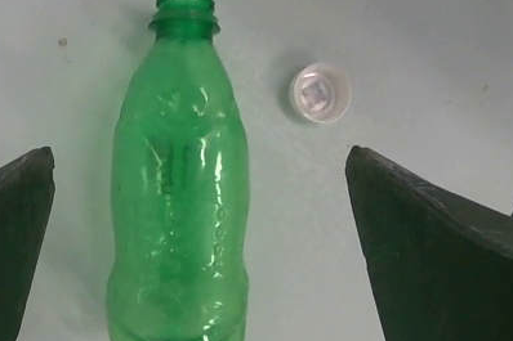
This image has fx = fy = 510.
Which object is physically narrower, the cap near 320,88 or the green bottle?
the cap
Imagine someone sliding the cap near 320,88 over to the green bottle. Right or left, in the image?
left
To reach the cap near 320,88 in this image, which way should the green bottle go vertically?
up
